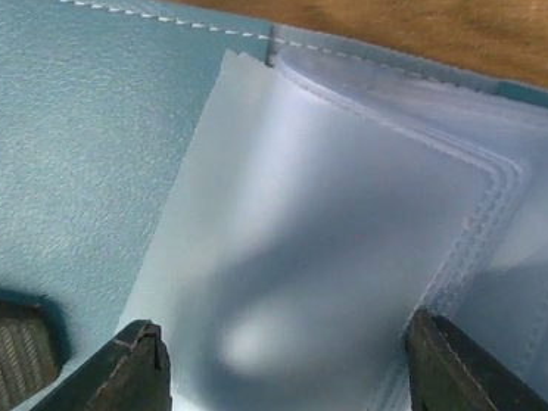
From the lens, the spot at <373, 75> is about 3.7in away.
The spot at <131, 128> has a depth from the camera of 4.1in.
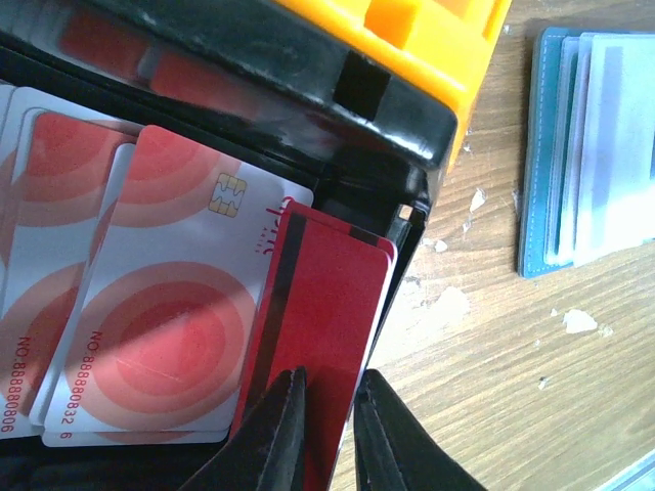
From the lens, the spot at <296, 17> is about 1.9in away.
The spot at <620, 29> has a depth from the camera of 7.0in.
